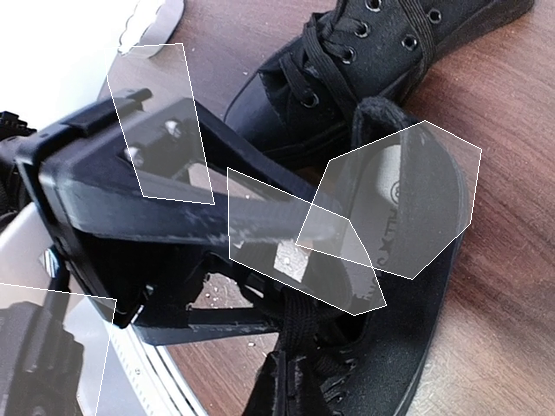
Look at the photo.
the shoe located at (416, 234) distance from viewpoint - 102 mm
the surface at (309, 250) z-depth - 192 mm
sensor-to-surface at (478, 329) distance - 123 mm
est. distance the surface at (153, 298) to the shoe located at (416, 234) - 112 mm
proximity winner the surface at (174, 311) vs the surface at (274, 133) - the surface at (174, 311)
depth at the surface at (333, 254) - 112 mm
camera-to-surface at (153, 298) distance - 116 mm
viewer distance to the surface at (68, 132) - 78 mm
